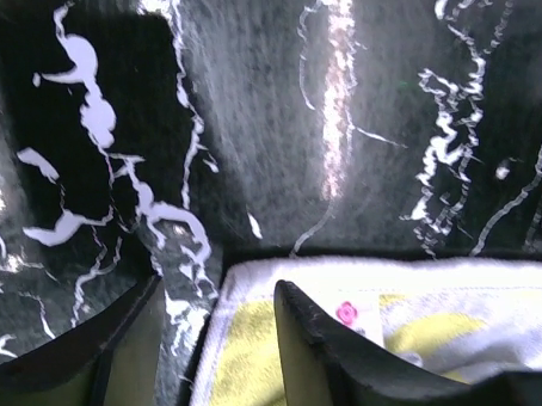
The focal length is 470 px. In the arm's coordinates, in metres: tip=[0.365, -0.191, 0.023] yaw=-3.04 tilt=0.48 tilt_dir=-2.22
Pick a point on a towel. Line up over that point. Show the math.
Towel: at (468, 319)
Where the gripper would land: (207, 273)
Error right in the image ~ 0.128 m
Error up in the image ~ -0.052 m
Image right, in the arm's axes = (cos(yaw), sin(yaw)) = (cos(-3.04), sin(-3.04)) = (-0.995, -0.101)
Image up, in the arm's axes = (-sin(yaw), cos(yaw)) = (0.101, -0.995)
Move = error right * image right + error up * image up = 0.128 * (-0.995, -0.101) + (-0.052) * (0.101, -0.995) = (-0.133, 0.039) m
New position = tip + move = (0.365, -0.191) + (-0.133, 0.039) = (0.232, -0.152) m
Distance to move = sqrt((-0.133)**2 + 0.039**2) = 0.139 m
Lined up before moving (within 0.02 m)? 0.139 >= 0.02, so no
